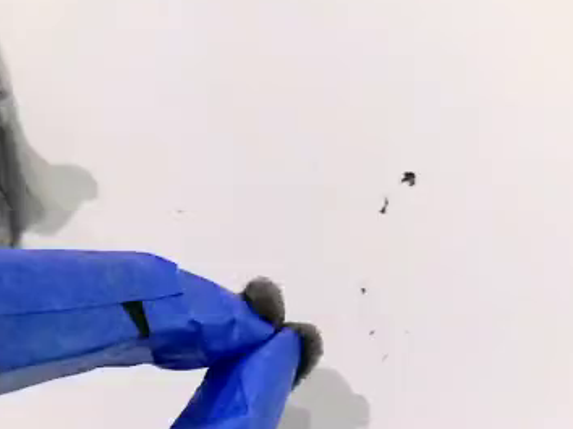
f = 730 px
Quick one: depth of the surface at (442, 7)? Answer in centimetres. 18.7 cm
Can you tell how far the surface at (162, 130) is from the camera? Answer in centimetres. 21.2 cm
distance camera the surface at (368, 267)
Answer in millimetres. 170 mm
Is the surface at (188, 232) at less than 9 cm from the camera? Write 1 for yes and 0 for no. 0
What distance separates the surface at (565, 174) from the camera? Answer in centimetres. 15.6 cm
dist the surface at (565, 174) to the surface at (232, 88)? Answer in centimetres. 9.4 cm
